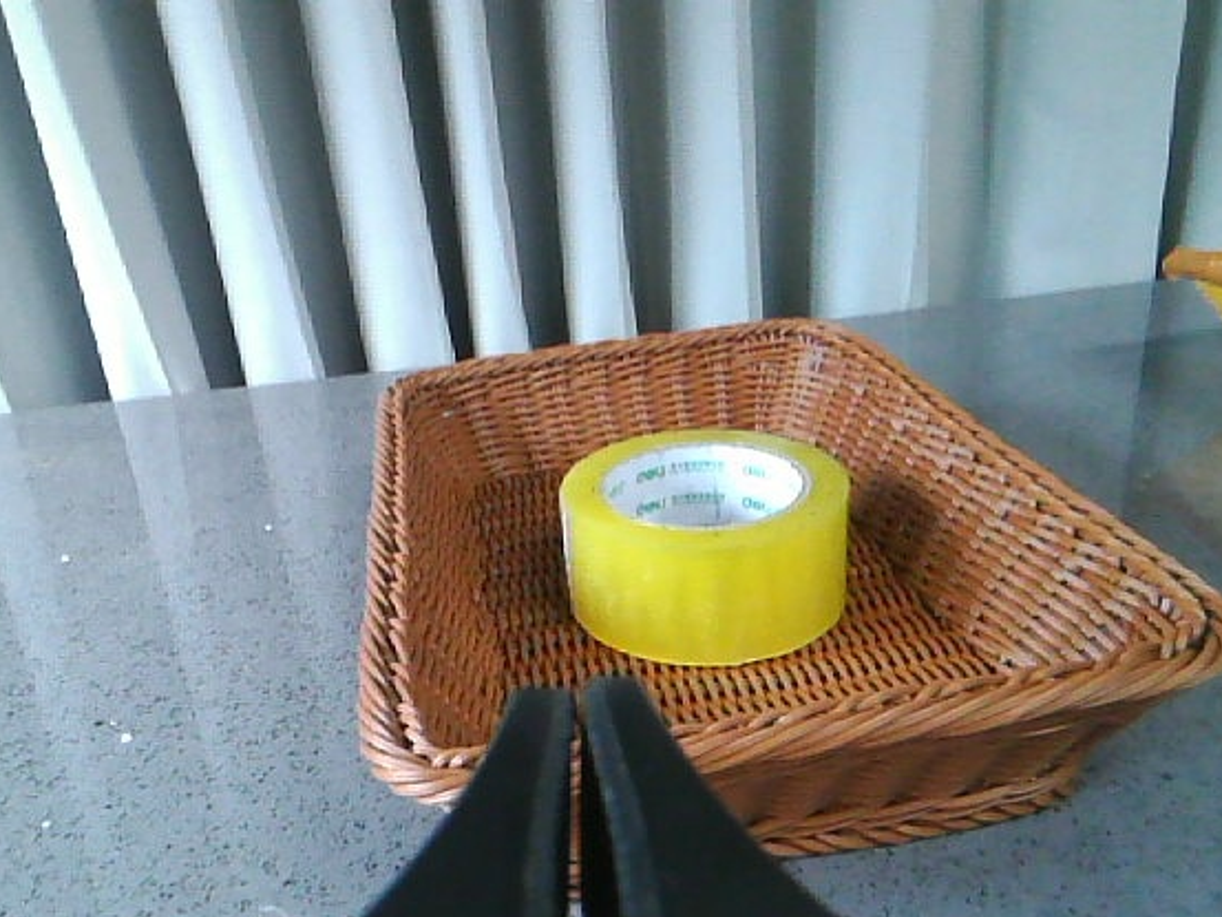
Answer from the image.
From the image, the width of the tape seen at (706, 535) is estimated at 10.4 cm.
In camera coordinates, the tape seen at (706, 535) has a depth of 38.1 cm.
